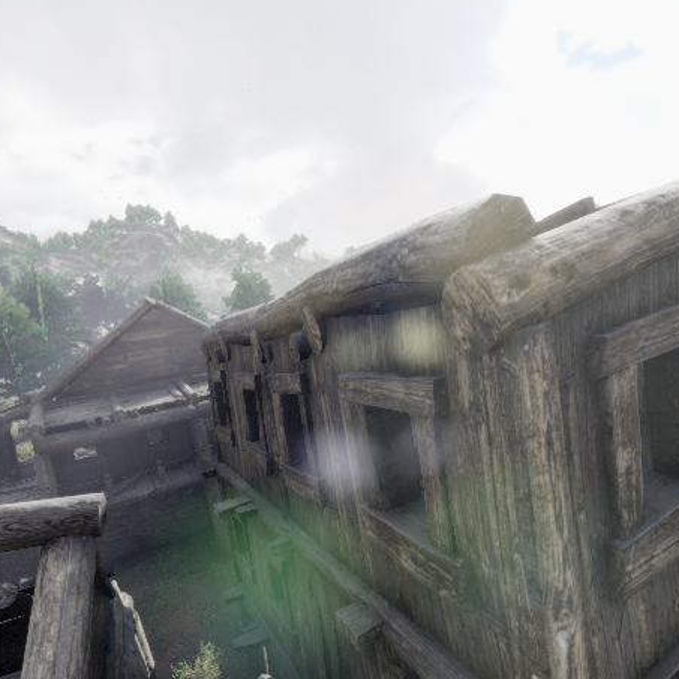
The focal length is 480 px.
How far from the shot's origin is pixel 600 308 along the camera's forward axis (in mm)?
2598

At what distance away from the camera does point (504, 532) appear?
2384 mm

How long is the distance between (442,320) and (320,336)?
1733 millimetres

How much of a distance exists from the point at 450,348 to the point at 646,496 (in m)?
1.75

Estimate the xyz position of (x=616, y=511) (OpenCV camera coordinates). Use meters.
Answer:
(1.60, 0.99, 2.53)

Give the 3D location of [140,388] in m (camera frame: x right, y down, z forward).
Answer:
(-7.22, 1.92, 18.25)

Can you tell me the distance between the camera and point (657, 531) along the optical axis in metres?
2.60

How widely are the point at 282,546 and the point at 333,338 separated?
125 inches

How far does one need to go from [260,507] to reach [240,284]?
104ft

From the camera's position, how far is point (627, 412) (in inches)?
101

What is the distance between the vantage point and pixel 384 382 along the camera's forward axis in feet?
10.5

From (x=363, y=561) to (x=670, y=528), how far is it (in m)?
2.56

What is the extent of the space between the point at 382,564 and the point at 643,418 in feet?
13.4

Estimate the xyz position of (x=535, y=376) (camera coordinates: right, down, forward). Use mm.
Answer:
(973, 190, 2282)

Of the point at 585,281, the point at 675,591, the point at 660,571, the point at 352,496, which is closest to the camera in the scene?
the point at 585,281

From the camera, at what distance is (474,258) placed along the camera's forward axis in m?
2.44

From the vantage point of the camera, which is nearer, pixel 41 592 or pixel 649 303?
pixel 649 303

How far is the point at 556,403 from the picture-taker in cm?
232

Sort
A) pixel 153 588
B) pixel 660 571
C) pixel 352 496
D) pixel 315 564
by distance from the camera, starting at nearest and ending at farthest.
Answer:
pixel 660 571 < pixel 352 496 < pixel 315 564 < pixel 153 588

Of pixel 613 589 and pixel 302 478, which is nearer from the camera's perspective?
pixel 613 589

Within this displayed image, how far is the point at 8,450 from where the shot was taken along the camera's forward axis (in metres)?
24.1

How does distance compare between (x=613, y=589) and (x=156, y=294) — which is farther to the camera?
(x=156, y=294)

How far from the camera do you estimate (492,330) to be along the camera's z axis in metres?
2.25
